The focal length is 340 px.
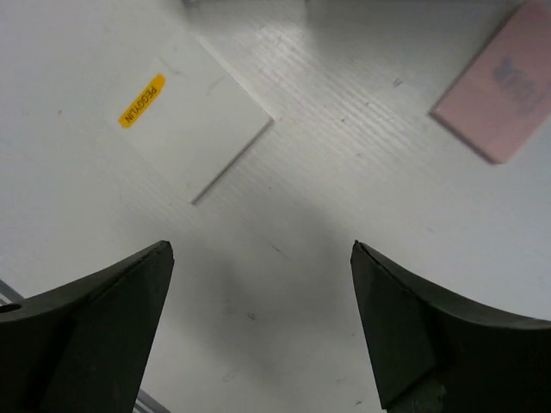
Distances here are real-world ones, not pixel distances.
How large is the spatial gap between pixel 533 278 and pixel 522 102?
0.110 metres

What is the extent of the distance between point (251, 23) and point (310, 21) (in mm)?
35

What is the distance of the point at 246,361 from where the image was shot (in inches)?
9.62

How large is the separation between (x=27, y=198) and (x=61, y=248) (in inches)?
1.66

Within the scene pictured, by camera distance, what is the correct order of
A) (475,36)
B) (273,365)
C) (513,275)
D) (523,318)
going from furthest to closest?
(273,365) > (513,275) > (475,36) > (523,318)

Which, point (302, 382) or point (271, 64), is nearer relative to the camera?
point (271, 64)

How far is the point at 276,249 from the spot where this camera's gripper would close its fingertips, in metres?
0.077

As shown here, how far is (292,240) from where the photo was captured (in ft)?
0.733

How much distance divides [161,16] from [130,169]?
0.321ft

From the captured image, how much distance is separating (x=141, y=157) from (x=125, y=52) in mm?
66

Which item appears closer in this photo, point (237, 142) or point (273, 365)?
point (237, 142)

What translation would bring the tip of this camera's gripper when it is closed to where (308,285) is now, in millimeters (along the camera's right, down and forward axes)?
(29, 33, 79)

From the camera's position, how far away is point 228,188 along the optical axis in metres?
0.221

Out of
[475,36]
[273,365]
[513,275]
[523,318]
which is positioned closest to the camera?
[523,318]

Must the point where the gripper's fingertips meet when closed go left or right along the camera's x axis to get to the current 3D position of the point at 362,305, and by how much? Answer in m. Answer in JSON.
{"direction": "right", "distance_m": 0.041}

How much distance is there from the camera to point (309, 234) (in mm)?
222

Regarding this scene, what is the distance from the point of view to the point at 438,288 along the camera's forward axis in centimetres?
9.4

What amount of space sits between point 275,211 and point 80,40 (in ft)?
0.541

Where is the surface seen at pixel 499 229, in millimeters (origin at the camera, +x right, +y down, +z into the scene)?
(141, 11, 210)

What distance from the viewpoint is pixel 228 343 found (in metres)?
0.243

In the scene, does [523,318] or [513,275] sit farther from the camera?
[513,275]

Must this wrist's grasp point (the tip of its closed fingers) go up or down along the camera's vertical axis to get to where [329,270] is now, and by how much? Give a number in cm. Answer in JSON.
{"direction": "down", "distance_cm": 2.3}

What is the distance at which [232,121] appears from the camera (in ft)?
0.696

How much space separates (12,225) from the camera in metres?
0.242

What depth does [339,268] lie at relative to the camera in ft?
0.735

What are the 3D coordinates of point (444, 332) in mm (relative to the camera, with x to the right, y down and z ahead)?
(35, 25, 69)

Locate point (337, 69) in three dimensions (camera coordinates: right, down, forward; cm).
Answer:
(3.7, -8.5, 20.1)
